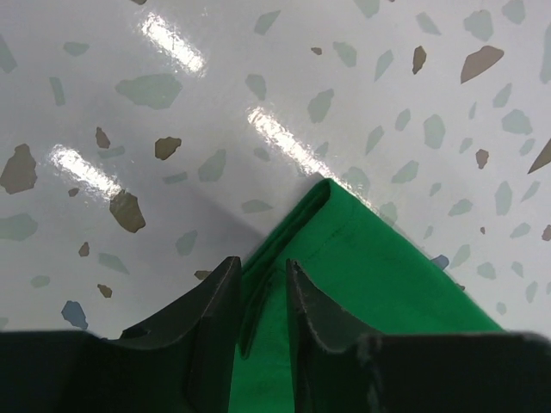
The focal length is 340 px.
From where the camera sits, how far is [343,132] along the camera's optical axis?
0.530ft

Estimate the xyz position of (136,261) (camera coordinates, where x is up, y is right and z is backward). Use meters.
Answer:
(-0.024, -0.067, -0.154)

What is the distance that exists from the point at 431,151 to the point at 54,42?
0.576ft

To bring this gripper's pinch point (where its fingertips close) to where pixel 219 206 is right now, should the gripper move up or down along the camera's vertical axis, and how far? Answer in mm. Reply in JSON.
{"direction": "up", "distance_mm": 26}

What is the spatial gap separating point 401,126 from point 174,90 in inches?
4.30

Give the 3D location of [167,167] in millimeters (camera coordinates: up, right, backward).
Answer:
(18, -50, -147)

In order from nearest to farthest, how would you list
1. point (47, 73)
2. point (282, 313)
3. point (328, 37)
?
point (47, 73) → point (328, 37) → point (282, 313)

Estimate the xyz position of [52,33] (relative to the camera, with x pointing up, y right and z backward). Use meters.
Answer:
(0.066, -0.086, -0.124)

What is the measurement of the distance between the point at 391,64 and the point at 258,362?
0.541ft

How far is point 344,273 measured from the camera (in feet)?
0.573

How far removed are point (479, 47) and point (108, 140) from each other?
0.595ft

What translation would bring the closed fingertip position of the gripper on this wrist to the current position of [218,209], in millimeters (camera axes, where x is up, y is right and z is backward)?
(24, -21, -9)

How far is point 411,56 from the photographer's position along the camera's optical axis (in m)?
0.160

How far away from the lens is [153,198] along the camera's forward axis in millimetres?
149

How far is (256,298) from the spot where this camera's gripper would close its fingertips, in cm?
2.9

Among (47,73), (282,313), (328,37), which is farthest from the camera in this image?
(282,313)

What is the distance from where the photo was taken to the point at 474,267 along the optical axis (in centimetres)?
20.4

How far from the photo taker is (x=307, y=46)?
0.483ft

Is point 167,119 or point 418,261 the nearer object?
point 167,119

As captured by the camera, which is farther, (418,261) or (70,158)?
(418,261)

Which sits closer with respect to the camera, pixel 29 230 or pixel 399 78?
pixel 29 230

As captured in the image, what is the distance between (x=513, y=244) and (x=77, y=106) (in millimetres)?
247

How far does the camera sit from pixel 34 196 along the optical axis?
0.137 meters

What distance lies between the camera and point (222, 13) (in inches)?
5.35

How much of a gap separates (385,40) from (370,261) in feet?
0.355

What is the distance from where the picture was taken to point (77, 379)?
0.034 meters

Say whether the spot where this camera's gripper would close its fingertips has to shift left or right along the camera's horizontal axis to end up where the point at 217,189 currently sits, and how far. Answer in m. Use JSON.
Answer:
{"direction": "left", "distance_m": 0.021}
